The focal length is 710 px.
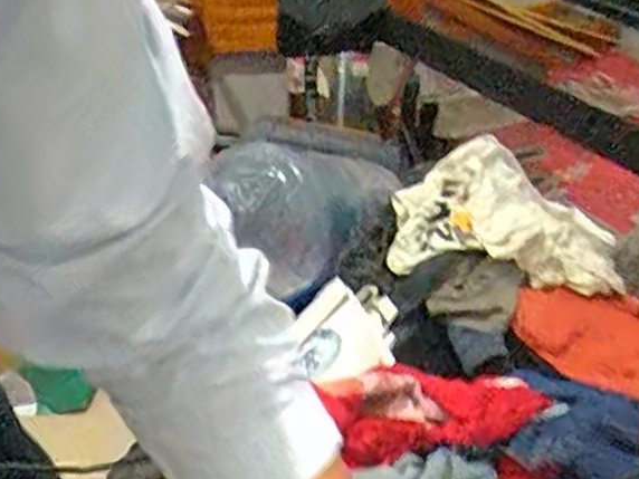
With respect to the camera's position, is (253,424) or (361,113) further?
(361,113)

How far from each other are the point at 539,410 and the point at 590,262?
0.246m

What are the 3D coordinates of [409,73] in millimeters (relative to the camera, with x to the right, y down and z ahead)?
(206, -382, 1636)

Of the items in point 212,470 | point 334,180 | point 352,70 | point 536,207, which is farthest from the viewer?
point 352,70

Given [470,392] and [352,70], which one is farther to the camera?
[352,70]

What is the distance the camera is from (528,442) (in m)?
0.811

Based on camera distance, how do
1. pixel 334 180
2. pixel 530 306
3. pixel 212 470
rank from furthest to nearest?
1. pixel 334 180
2. pixel 530 306
3. pixel 212 470

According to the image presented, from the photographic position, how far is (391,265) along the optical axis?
104.1cm

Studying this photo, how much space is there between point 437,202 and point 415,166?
61.8 centimetres

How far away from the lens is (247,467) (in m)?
0.324

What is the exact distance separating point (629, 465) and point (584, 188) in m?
0.818

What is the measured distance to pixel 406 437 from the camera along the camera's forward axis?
81.0 cm

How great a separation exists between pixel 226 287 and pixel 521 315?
68.1 centimetres

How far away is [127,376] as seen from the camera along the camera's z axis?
343 millimetres

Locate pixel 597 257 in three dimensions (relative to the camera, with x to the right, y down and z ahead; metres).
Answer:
(0.384, 0.025, 0.983)

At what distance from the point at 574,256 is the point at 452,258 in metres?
0.163

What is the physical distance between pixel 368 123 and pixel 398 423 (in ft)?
3.689

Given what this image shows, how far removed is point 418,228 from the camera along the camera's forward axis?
103.1cm

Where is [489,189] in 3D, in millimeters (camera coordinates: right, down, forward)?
(262, -77, 1095)

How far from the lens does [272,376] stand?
1.105ft

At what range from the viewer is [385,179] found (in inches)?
46.16

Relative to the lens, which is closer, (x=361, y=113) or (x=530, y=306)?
(x=530, y=306)

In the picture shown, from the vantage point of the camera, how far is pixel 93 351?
312 millimetres
